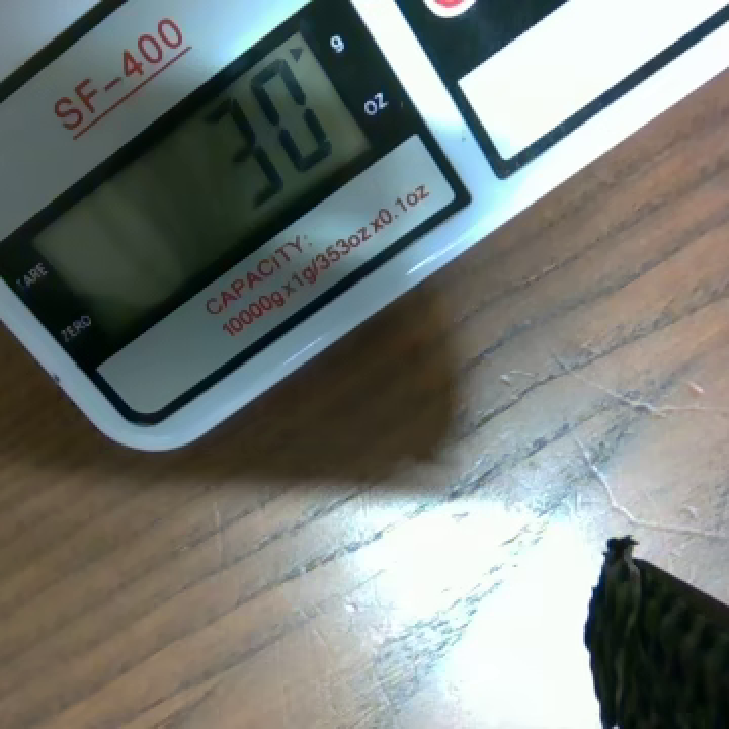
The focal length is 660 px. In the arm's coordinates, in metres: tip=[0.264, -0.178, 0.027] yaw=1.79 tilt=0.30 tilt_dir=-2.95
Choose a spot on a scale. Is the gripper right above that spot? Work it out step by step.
Scale: at (191, 171)
Going straight down, the gripper lands at: (280, 503)
Gap right in the image ≈ -0.015 m
Gap up in the image ≈ 0.062 m
Image right, in the arm's axes = (cos(yaw), sin(yaw)) = (cos(1.79), sin(1.79)) = (-0.217, 0.976)
Image up, in the arm's axes = (-sin(yaw), cos(yaw)) = (-0.976, -0.217)
Move = gap right × image right + gap up × image up = -0.015 × (-0.217, 0.976) + 0.062 × (-0.976, -0.217) = (-0.057, -0.028) m
Goal = tip + move = (0.264, -0.178) + (-0.057, -0.028) = (0.207, -0.206) m
Distance to move = √((-0.057)² + (-0.028)²) = 0.064 m
Lined up (within 0.02 m)? 0.064 ≥ 0.02, so no
